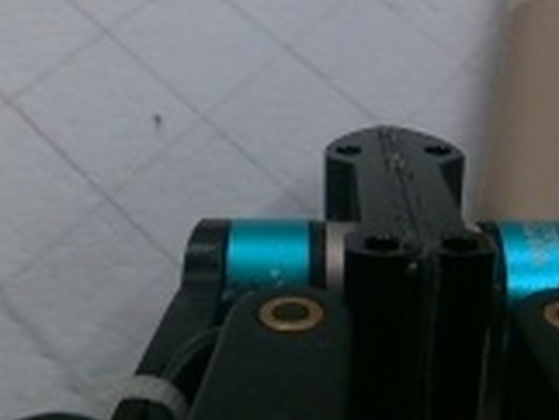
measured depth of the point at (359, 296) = 7.4 cm
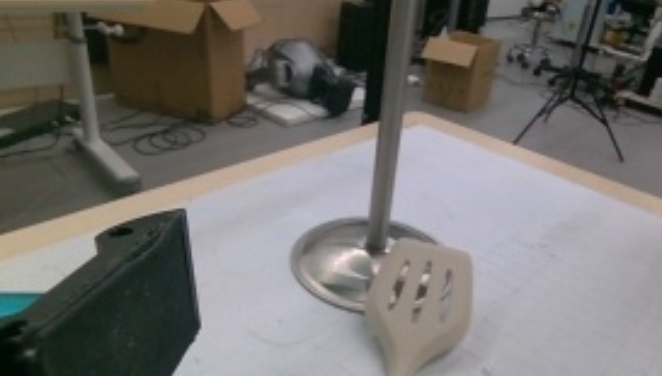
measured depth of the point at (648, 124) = 310.7 cm
